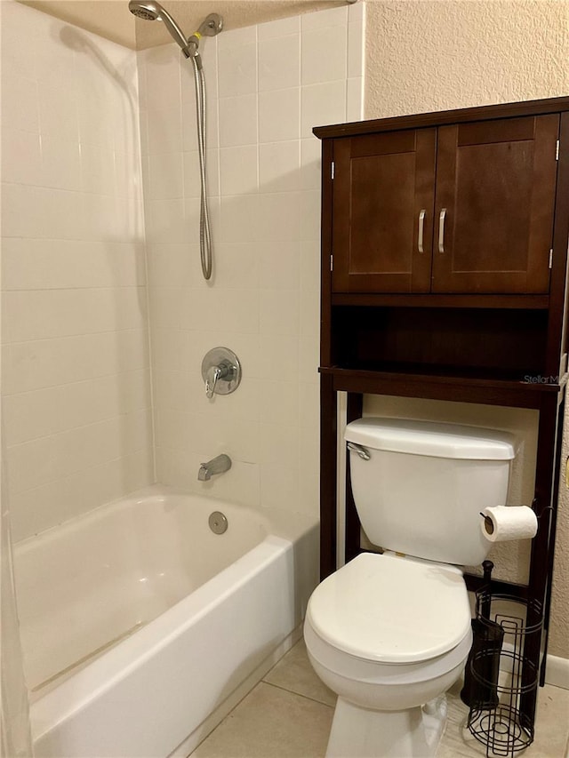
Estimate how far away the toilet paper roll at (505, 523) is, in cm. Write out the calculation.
Endpoints: (481, 526), (537, 521)
Real size ≈ 14.3 cm
Apparent size = sqrt((537 - 481)^2 + (526 - 521)^2) = 56 px
Focal length ≈ 610 px
Distance from the camera = focal length * real size / apparent size = 610 * 14.3 / 56 = 155.8 cm
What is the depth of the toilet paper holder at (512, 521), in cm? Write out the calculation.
Endpoints: (481, 525), (538, 521)
Real size ≈ 14.9 cm
Apparent size = sqrt((538 - 481)^2 + (525 - 521)^2) = 57 px
Distance from the camera = focal length * real size / apparent size = 610 * 14.9 / 57 = 159.5 cm
